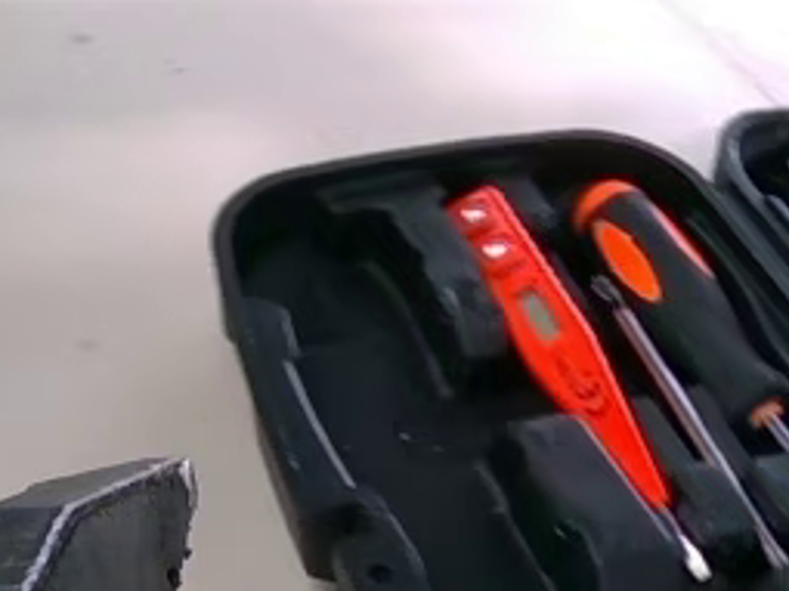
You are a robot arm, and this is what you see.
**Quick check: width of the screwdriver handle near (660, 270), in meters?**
0.021 meters

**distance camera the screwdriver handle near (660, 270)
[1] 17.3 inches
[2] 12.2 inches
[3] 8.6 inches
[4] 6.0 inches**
2

